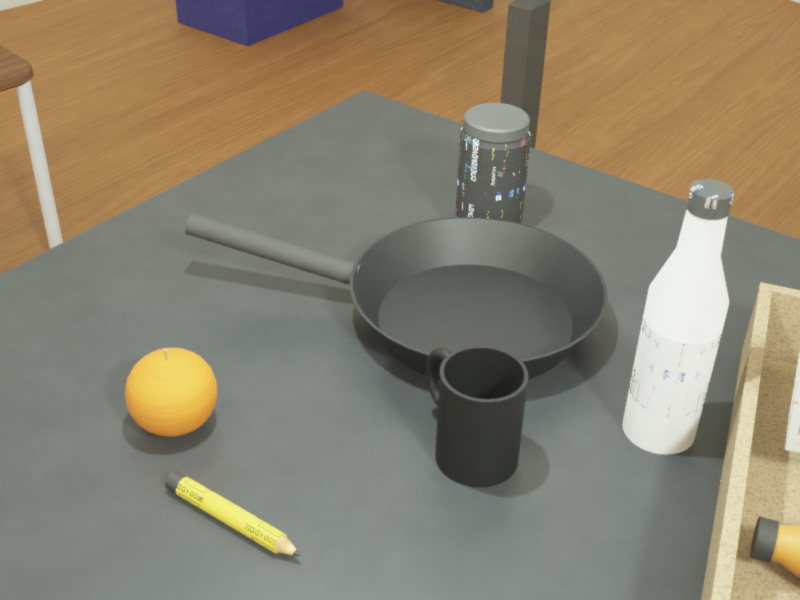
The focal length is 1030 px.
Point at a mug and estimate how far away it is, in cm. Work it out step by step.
Position in the image: (476, 424)
Endpoints: (477, 346), (477, 487)
Apparent span = 487 − 346 = 141 px
Physical span ≈ 11.0 cm
Depth = focal length × physical span ÷ apparent span = 1030 × 11.0 ÷ 141 = 80.4 cm
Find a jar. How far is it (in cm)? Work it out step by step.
Position in the image: (493, 162)
Endpoints: (487, 217), (498, 103)
Apparent span = √((498 − 487)² + (217 − 103)²) = 115 px
Physical span ≈ 11.8 cm
Depth = focal length × physical span ÷ apparent span = 1030 × 11.8 ÷ 115 = 105.7 cm
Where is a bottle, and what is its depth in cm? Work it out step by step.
Position in the image: (681, 329)
Endpoints: (645, 306), (722, 325)
Apparent span = √((722 − 645)² + (325 − 306)²) = 79 px
Physical span ≈ 5.8 cm
Depth = focal length × physical span ÷ apparent span = 1030 × 5.8 ÷ 79 = 75.6 cm
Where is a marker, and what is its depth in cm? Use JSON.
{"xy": [230, 514], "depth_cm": 76.1}
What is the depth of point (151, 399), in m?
0.806
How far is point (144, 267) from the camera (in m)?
1.050
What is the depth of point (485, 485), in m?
0.807
